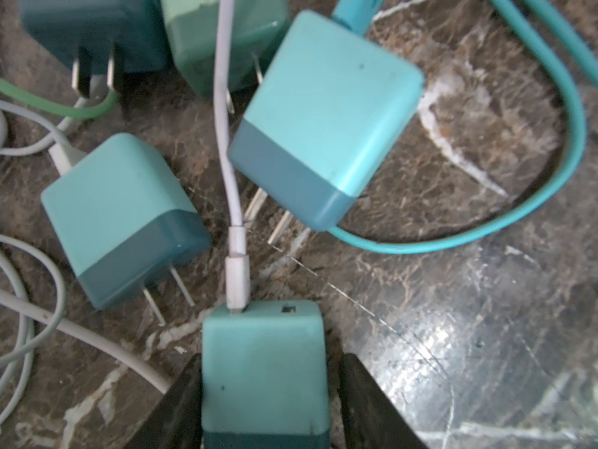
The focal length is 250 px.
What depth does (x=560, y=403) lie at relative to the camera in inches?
4.07

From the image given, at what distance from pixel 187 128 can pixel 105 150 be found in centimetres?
3.4

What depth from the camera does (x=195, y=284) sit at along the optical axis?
0.102m

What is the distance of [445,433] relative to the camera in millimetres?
103

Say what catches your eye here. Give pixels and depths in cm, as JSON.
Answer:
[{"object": "plug", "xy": [264, 350], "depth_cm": 7.7}]

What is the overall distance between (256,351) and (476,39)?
0.134m

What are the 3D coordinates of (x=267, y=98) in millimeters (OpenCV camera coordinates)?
(-9, -34, 72)

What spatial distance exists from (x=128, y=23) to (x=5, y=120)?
0.280 feet

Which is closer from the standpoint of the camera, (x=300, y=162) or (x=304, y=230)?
(x=300, y=162)

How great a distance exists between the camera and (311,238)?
10.3cm

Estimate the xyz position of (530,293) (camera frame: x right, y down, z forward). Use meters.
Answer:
(0.087, 0.024, 0.104)

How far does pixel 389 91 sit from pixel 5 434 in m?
0.200

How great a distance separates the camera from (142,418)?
3.99 inches

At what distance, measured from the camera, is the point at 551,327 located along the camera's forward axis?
104 millimetres

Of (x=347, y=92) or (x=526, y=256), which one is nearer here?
(x=347, y=92)

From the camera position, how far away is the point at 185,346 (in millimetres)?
102

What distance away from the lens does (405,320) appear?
0.103 m

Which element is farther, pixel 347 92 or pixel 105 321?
pixel 105 321
